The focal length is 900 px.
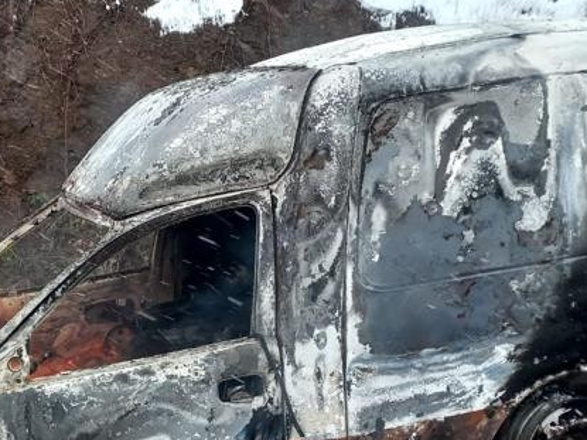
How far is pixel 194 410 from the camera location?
354 centimetres

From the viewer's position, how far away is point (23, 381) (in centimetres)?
337

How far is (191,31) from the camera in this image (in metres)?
8.26

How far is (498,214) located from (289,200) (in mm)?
891

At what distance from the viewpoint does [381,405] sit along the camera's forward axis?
3824 mm

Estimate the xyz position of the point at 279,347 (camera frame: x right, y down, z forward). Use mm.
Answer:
(-59, 519, 3677)

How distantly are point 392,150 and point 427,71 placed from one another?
35 centimetres

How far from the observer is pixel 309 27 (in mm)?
8544

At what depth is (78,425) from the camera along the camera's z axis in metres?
3.39

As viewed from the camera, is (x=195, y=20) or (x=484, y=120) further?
(x=195, y=20)

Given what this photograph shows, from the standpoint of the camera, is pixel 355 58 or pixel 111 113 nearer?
pixel 355 58

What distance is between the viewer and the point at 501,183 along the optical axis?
13.1 feet

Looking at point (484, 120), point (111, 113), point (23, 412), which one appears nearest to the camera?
point (23, 412)

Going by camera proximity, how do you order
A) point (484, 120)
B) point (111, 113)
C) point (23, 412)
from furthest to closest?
point (111, 113) > point (484, 120) > point (23, 412)

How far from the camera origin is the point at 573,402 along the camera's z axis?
425 cm

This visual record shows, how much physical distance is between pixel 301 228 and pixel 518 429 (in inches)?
54.3

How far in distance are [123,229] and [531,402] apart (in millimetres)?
1971

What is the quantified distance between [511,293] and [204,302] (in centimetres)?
129

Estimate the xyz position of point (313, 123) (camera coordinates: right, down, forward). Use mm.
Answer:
(67, -382, 3800)

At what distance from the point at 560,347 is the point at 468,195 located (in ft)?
2.61

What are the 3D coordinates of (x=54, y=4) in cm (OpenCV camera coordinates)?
(-213, -192, 804)

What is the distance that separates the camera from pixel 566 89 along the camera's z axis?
161 inches
